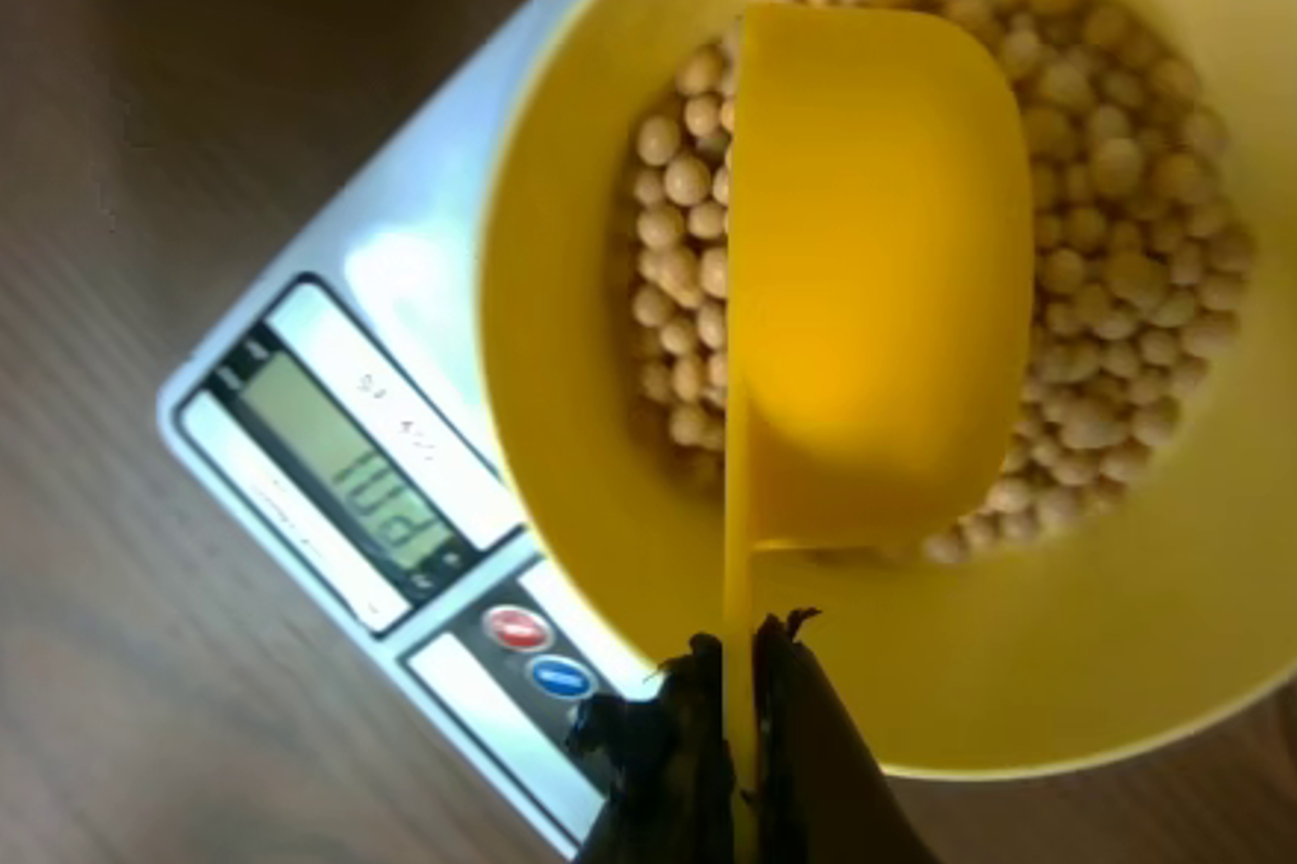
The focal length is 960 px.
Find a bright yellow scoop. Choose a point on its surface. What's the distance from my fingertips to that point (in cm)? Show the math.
Where the fingertips would meet: at (711, 732), depth ≈ 9.5 cm
Bright yellow scoop: at (876, 272), depth ≈ 9.7 cm
Ahead = object depth - fingertip depth = 9.7 - 9.5 = 0.2 cm
Right of the fingertips ≈ 1.7 cm
Down from the fingertips ≈ -4.6 cm
Distance = √(ahead² + right² + down²) = √(0.2² + 1.7² + (-4.6)²) = 4.9 cm
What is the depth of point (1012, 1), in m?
0.135
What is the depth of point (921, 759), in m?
0.130
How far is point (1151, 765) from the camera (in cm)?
21.7
